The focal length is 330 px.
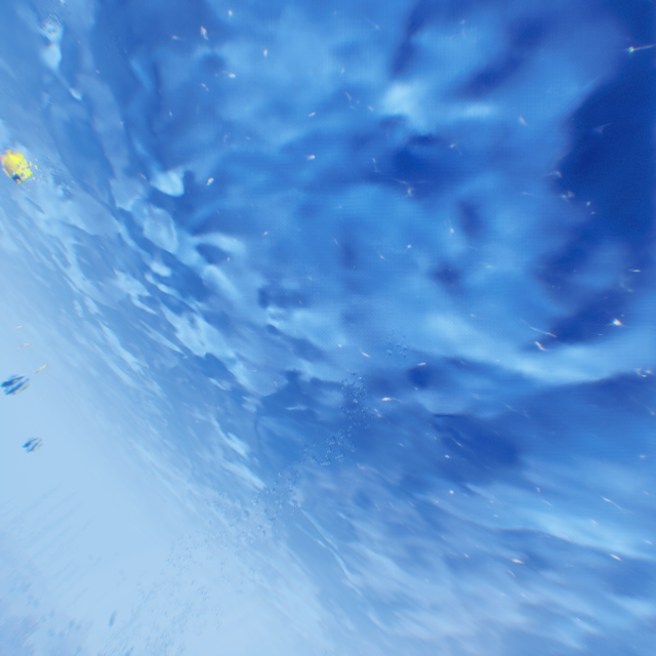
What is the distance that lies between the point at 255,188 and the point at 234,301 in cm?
435

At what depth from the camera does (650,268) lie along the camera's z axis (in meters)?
5.19

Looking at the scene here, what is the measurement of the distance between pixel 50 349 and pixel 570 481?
41.7 m

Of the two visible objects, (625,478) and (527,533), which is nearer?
(625,478)

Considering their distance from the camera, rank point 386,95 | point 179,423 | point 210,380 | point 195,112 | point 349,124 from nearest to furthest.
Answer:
point 386,95
point 349,124
point 195,112
point 210,380
point 179,423

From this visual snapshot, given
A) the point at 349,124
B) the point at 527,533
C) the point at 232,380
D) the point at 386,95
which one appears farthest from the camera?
the point at 232,380

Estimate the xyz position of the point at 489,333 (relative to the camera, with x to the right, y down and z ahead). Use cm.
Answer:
(352, 12, 714)

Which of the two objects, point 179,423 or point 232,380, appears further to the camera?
point 179,423

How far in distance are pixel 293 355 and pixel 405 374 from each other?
4.07 m

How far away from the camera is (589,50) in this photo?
4.46m

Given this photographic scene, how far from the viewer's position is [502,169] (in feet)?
18.5

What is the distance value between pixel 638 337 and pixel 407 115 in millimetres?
5676

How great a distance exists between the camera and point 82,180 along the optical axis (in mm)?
13570

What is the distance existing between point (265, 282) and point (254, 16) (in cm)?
613

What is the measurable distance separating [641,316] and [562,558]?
753 centimetres

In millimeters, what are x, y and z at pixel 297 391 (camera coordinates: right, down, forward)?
(-1131, 2357, 12266)

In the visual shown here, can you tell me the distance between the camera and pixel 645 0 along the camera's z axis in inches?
159

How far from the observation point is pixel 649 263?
517cm

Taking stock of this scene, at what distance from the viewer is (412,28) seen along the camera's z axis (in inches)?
212

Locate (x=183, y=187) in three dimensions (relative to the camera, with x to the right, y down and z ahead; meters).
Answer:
(-4.53, -4.43, 10.31)

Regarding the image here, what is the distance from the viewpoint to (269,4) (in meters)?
6.41

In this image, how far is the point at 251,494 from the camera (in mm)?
20609

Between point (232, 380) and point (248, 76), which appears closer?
point (248, 76)
